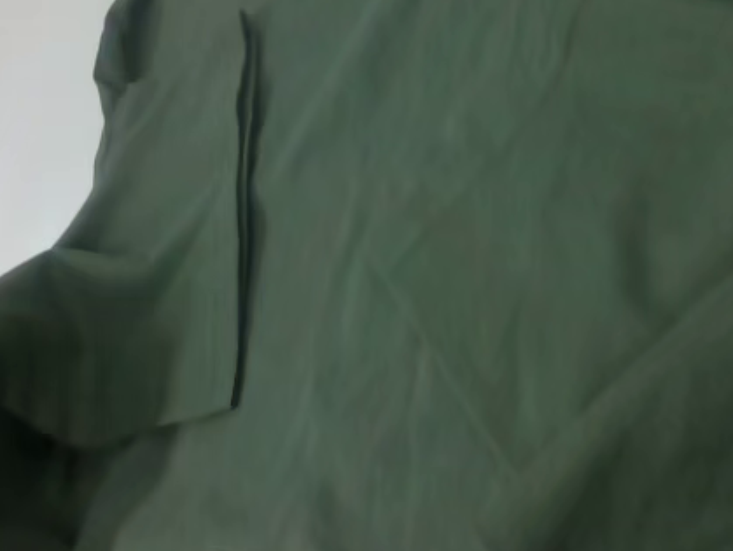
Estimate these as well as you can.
1. Work out how much farther the point at (261, 195) lies from the camera than the point at (681, 25) does. (Unit: centimeters) A rough figure will do.
13 centimeters.
2. Work out how far the point at (464, 399) is from the camera's viewpoint. (Unit: centimeters) A rough figure will do.
28 centimeters.
3. What depth does the camera see the point at (238, 97) at? (Unit: centimeters) A rough figure will do.
44 centimeters.
4. How far off is the point at (261, 195) from the point at (427, 251)? (Unit: centimeters) A rough figure will do.
10 centimeters.
5. Going by depth from the camera, is the point at (207, 74) the nearer one relative to the point at (371, 401)?
No.
6. The point at (371, 401) is how far from the point at (464, 399)? (Unit: centimeters) A rough figure will do.
4 centimeters.
7. From this vantage point, how far off is the point at (427, 251)? (Unit: centimeters) A rough figure will do.
32 centimeters.
